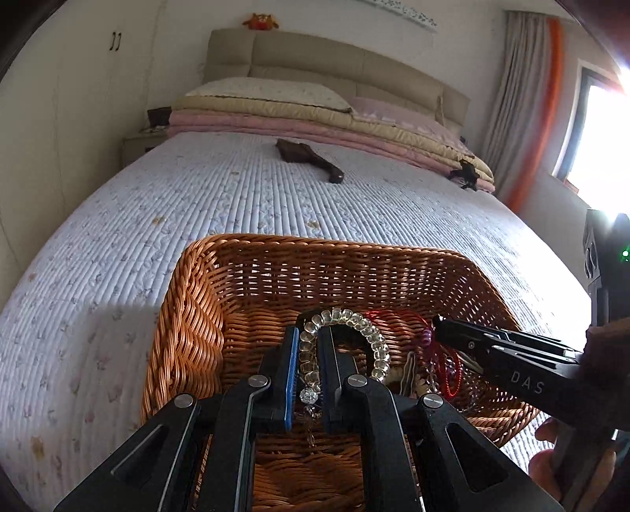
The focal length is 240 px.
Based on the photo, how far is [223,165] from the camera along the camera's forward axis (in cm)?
48.8

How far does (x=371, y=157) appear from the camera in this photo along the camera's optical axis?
2.799 feet

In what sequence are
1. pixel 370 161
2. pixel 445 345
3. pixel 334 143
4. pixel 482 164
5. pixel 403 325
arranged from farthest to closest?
pixel 482 164 > pixel 334 143 > pixel 370 161 > pixel 403 325 > pixel 445 345

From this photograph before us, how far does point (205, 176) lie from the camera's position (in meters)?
0.424

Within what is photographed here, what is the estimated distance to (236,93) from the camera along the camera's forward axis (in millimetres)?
761

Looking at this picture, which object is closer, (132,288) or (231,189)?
(132,288)

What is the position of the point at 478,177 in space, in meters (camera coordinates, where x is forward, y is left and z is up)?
(0.952, -0.856, 0.470)

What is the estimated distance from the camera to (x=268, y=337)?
0.594 ft

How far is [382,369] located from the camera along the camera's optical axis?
0.387 ft

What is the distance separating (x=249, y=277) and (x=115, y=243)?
0.668 ft

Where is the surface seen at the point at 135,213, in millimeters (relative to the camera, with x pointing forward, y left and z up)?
(290, 262, 84)

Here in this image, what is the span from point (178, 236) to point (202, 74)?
1.607 metres

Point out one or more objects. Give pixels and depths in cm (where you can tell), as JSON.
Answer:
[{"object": "clear beaded bracelet", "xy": [354, 321]}, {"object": "pale quilted cover", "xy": [236, 205], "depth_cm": 35.1}, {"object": "brown wicker basket", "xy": [205, 284], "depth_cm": 16.7}, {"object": "red strands", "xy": [449, 374]}]

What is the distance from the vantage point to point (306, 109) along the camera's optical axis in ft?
2.727

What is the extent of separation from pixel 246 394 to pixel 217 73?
1649mm

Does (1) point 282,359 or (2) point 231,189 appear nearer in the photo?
(1) point 282,359

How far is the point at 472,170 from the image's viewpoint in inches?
36.40
